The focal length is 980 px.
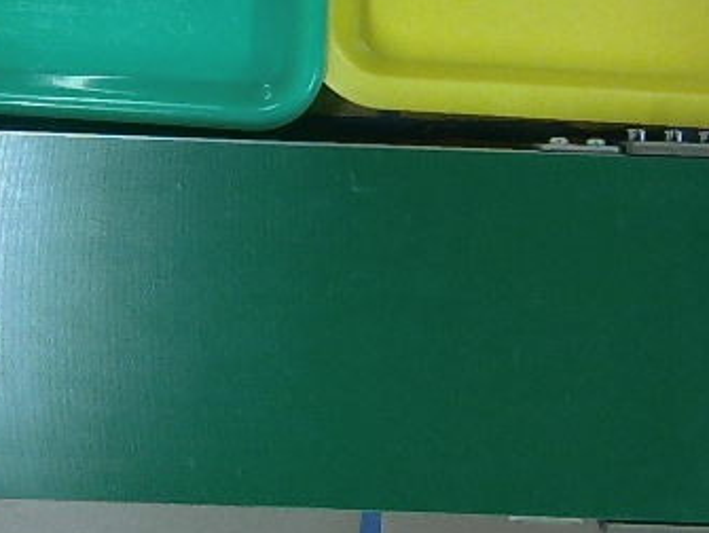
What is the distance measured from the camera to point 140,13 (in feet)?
1.463

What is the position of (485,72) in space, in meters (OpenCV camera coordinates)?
(0.059, -0.087, 0.439)

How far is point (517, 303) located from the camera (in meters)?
0.396

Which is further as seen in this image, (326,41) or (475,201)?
(326,41)

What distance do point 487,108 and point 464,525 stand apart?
202mm

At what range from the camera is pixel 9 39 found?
0.450 metres

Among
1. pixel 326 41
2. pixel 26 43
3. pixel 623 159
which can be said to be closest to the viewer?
pixel 623 159

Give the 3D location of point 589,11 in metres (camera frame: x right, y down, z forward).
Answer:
(0.107, -0.116, 0.443)

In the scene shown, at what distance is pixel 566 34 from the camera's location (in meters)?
0.445

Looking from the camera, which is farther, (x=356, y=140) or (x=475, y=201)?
(x=356, y=140)

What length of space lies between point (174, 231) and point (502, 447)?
16.0 centimetres

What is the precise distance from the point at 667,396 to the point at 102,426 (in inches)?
9.13

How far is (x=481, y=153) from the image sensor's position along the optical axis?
388mm

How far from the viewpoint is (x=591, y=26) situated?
444mm

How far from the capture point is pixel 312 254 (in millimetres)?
396

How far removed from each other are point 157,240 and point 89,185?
1.35 inches

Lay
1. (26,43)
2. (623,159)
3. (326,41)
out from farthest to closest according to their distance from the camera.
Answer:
(26,43)
(326,41)
(623,159)

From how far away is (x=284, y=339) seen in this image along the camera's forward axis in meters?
0.402

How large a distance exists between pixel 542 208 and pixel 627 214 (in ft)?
0.111

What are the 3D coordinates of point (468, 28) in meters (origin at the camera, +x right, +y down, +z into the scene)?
(0.052, -0.108, 0.446)

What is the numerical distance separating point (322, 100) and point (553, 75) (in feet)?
0.345

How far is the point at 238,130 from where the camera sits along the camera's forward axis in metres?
0.437

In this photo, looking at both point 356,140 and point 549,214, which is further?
point 356,140
